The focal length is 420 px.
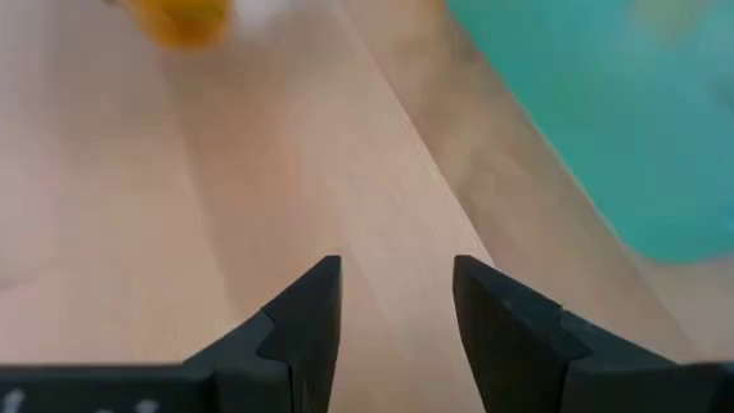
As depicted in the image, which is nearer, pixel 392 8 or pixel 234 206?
pixel 234 206

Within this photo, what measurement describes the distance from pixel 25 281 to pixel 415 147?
6.30 inches

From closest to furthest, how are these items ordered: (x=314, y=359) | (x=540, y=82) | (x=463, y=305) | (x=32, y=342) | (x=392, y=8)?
(x=314, y=359), (x=463, y=305), (x=32, y=342), (x=540, y=82), (x=392, y=8)

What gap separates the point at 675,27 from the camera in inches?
8.30

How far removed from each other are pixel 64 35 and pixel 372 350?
8.89 inches

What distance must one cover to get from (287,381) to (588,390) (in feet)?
0.126

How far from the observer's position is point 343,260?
0.158 meters

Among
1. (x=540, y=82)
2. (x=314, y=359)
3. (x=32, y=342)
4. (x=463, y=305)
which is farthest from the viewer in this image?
(x=540, y=82)

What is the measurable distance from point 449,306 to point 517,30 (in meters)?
0.136

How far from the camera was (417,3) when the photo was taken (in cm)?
22.2

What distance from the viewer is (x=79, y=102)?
192 mm

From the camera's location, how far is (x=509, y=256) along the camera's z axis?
0.159 m

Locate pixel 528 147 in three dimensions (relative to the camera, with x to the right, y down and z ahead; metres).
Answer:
(0.072, -0.026, 0.182)

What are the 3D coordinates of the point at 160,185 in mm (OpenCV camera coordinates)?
(-86, -9, 172)

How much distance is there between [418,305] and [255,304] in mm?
59

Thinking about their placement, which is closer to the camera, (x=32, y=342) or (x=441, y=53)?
(x=32, y=342)

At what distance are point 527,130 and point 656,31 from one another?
98 millimetres

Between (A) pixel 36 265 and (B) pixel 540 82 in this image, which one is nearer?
(A) pixel 36 265

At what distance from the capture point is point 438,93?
19.5cm

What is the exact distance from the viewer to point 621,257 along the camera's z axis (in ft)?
0.523

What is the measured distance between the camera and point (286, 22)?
0.705 ft

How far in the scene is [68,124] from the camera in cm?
18.6

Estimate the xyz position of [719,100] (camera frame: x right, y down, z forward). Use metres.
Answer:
(0.166, -0.050, 0.191)
